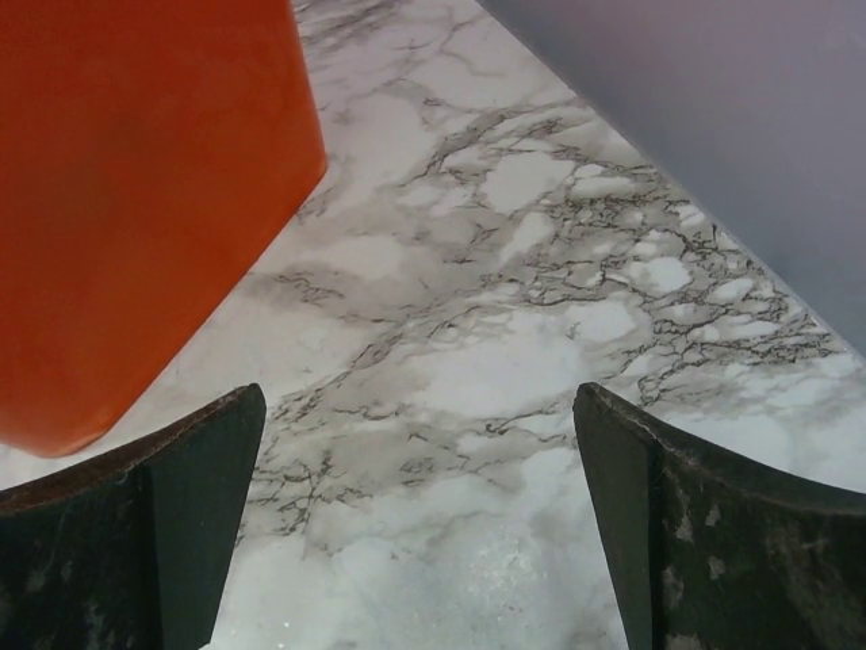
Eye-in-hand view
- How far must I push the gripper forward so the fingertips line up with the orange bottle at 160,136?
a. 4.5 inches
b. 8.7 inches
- a
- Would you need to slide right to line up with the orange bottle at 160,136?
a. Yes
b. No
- b
